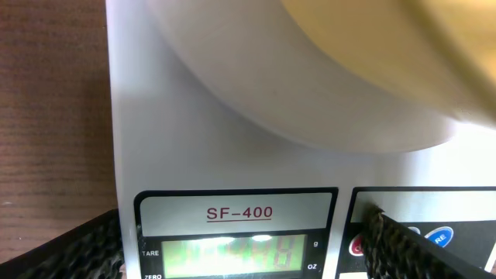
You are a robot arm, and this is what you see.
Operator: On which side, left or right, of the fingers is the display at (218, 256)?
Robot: Relative to the gripper, the display at (218, 256) is on the left.
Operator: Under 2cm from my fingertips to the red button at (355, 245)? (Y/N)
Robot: N.
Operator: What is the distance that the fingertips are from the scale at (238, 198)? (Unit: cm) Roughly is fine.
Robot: The scale at (238, 198) lies roughly 2cm from the fingertips.
